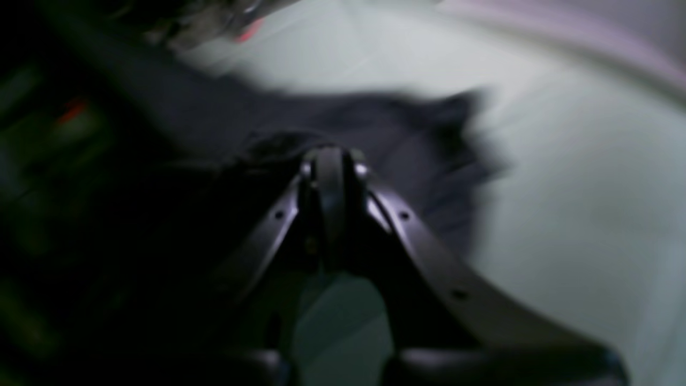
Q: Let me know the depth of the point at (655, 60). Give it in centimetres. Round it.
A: roughly 43 centimetres
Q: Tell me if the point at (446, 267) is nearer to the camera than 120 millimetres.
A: yep
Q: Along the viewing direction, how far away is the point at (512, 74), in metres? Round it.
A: roughly 0.46 metres
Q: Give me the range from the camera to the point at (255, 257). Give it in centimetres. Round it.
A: roughly 7 centimetres
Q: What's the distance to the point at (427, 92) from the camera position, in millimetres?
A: roughly 432 millimetres
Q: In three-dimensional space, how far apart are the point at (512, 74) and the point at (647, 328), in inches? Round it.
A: roughly 15 inches
